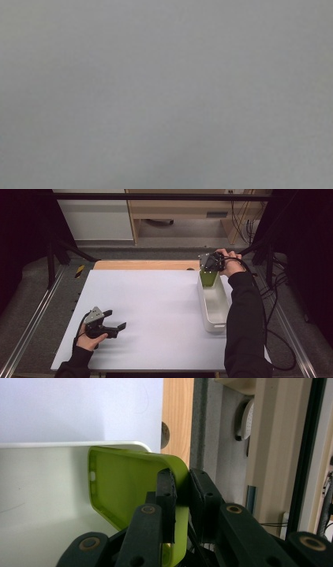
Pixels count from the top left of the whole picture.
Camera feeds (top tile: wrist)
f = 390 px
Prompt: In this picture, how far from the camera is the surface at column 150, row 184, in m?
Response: Roughly 0.153 m from the viewpoint.

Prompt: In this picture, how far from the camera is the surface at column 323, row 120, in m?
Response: Roughly 0.194 m from the viewpoint.

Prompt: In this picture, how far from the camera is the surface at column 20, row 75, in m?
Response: Roughly 0.177 m from the viewpoint.

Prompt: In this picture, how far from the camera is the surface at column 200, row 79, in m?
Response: Roughly 0.198 m from the viewpoint.

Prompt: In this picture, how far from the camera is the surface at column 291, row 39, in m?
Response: Roughly 0.233 m from the viewpoint.

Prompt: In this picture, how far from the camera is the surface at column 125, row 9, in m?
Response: Roughly 0.225 m from the viewpoint.

